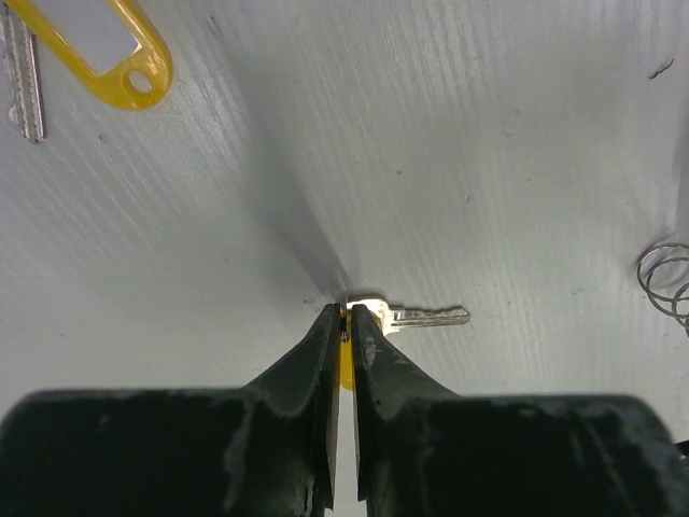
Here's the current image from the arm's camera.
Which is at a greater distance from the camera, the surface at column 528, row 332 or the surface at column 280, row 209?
The surface at column 528, row 332
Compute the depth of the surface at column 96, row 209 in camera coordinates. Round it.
Approximately 0.12 m
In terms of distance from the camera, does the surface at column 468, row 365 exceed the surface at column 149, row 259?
Yes
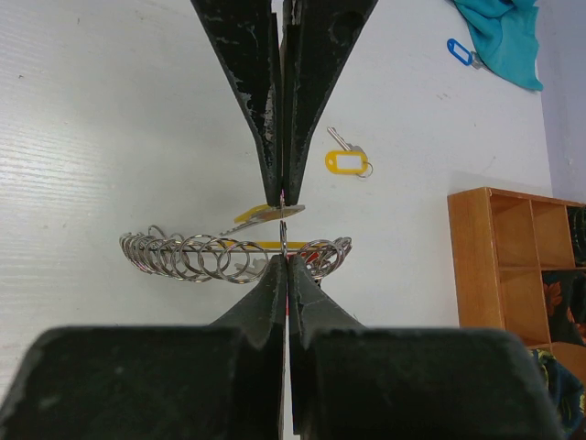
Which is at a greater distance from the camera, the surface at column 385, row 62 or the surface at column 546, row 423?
The surface at column 385, row 62
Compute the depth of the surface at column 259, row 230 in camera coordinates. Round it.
Approximately 0.29 m
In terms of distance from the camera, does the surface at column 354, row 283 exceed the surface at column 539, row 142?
No
